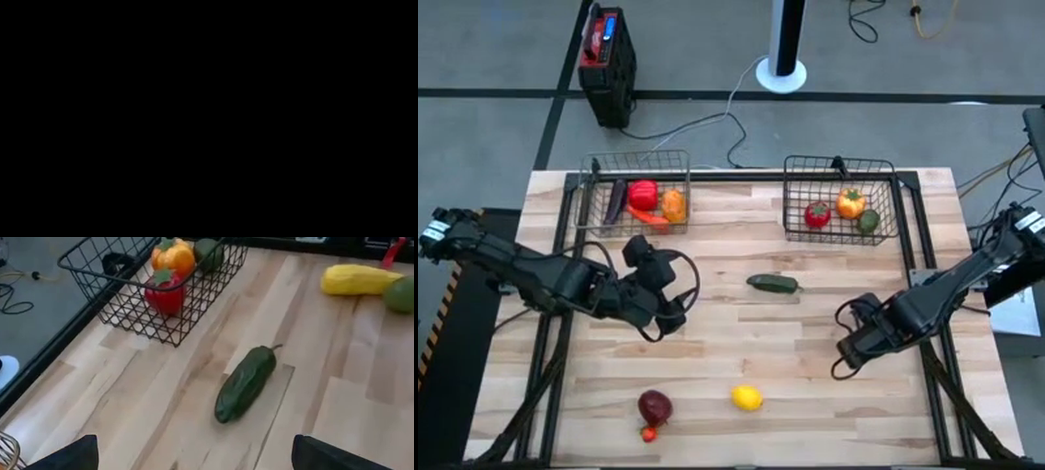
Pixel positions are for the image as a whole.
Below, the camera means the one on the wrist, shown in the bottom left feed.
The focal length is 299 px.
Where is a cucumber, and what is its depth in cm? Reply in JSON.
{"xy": [246, 383], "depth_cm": 36.5}
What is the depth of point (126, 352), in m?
0.482
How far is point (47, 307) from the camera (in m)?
2.223
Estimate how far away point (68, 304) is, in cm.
220.0
